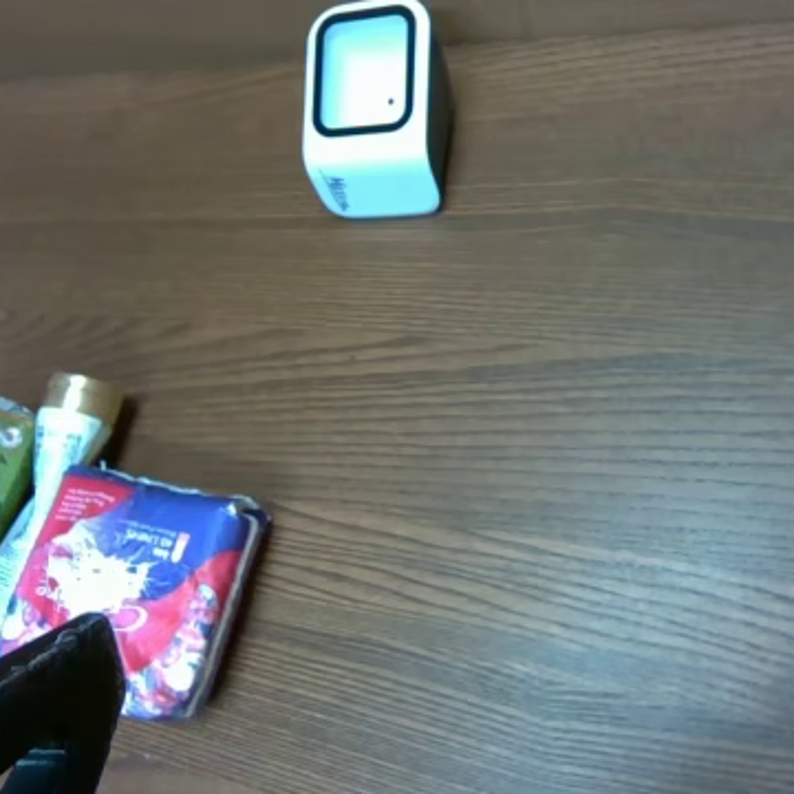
The arm brings its fingertips to the small white box-shaped scanner @ 376,131 by translating the gripper 5.8 centimeters left, 3.3 centimeters up and 42.0 centimeters forward.
Right now, the white tube @ 78,415 is 45.0 centimeters from the gripper tips.
